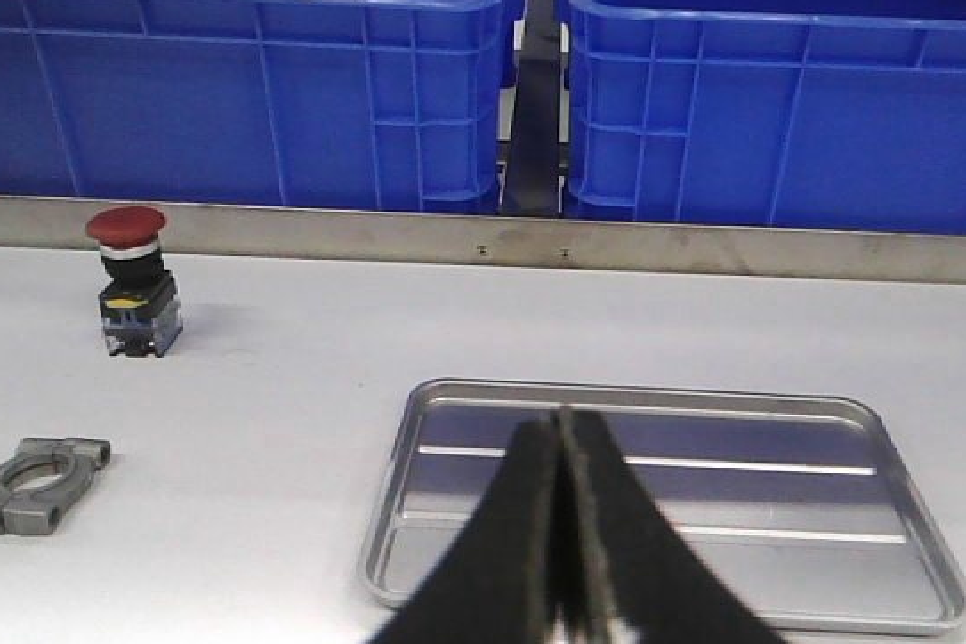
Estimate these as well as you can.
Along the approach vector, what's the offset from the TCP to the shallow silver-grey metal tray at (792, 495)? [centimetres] 23.3
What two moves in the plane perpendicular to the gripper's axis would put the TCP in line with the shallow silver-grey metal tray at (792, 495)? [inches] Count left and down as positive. [-4.2, 6.8]
